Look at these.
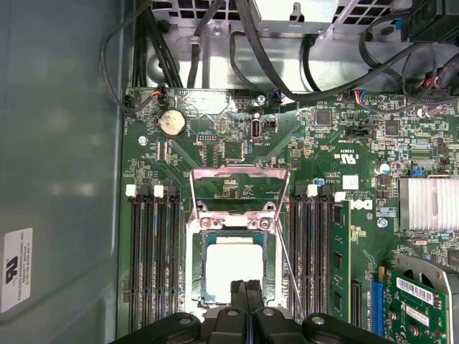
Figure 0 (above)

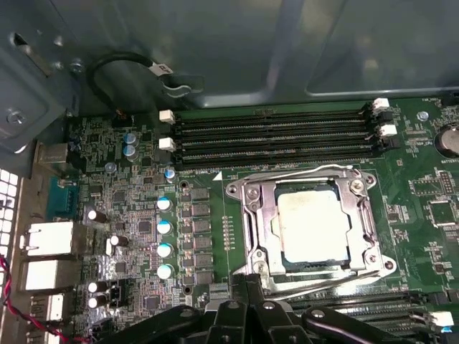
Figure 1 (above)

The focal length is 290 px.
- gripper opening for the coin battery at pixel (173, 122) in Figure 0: 0.9 inches.
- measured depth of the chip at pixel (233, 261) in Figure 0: 8.6 inches.
